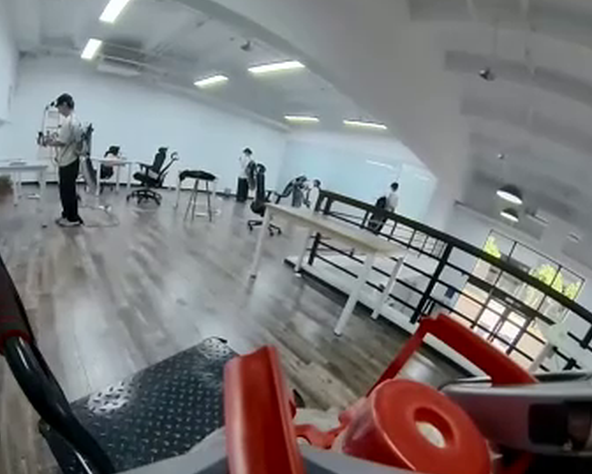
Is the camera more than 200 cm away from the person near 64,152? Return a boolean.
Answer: true
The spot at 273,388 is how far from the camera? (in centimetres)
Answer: 7
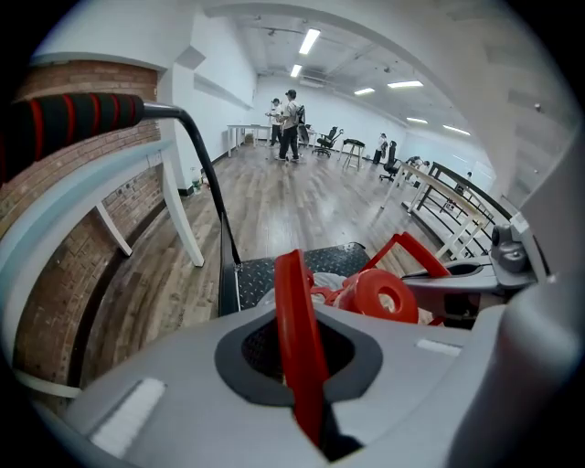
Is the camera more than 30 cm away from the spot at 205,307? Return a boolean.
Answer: true
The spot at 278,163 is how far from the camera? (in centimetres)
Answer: 276
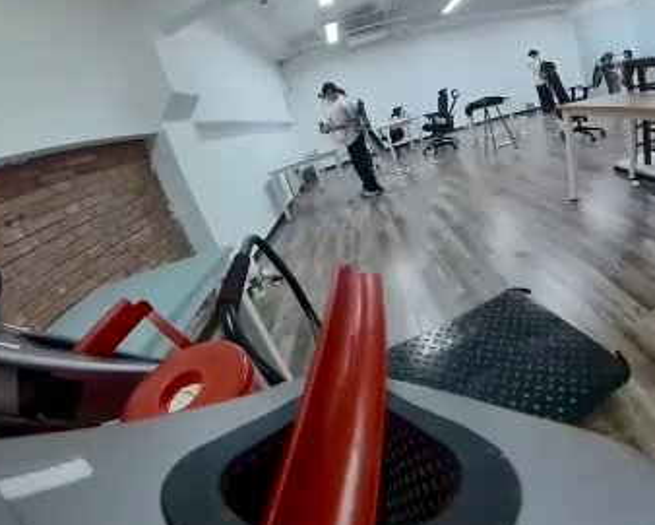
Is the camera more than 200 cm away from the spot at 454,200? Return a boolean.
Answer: true
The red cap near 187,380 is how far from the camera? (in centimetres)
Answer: 13
